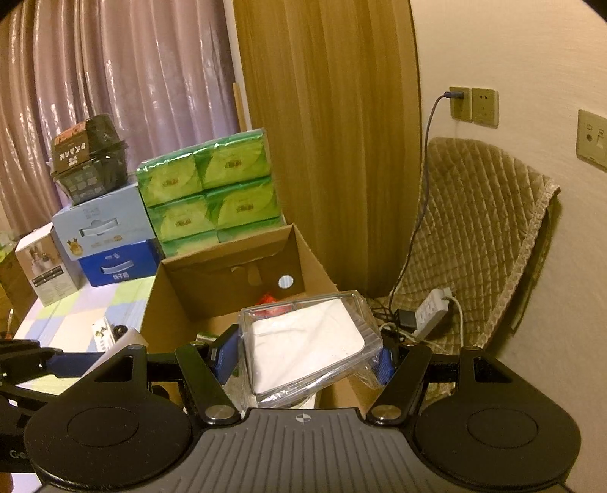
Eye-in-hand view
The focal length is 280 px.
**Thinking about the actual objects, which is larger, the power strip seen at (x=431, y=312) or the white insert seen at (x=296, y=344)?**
The power strip.

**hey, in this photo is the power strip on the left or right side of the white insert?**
Right.

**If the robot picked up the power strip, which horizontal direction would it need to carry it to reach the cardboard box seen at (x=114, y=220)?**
Left.

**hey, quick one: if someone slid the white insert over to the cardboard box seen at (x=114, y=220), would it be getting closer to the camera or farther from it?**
Farther.

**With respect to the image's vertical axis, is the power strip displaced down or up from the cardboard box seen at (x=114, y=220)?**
Down.

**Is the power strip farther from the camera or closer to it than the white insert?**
Farther.

